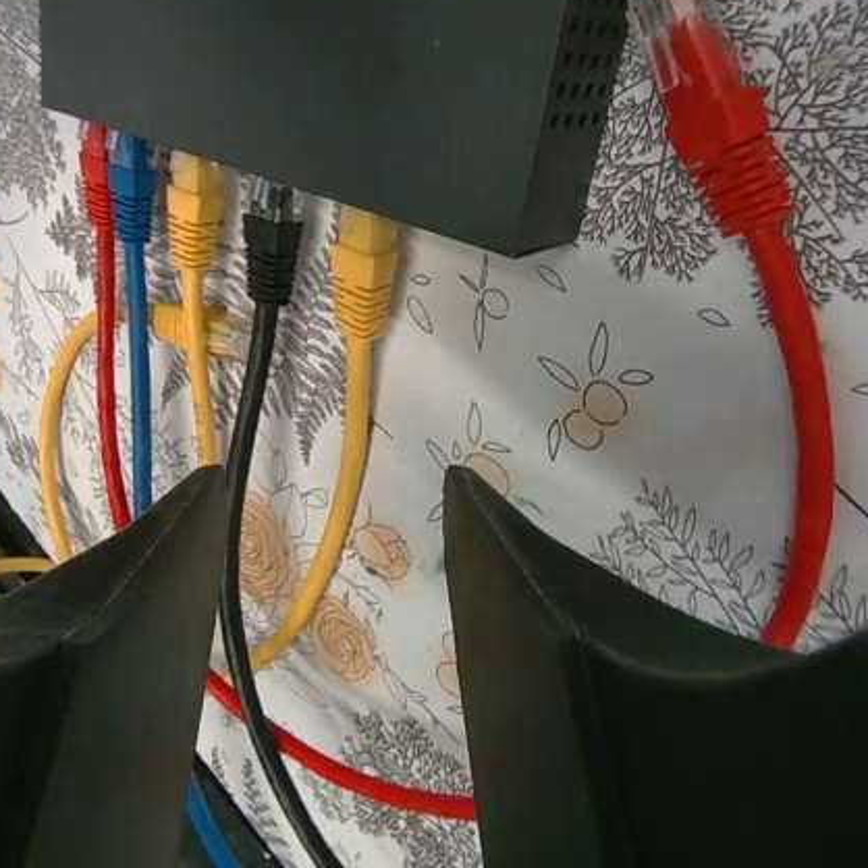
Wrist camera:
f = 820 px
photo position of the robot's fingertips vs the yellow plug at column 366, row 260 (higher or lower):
lower
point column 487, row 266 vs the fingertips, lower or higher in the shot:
higher
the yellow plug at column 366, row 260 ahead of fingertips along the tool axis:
5 centimeters
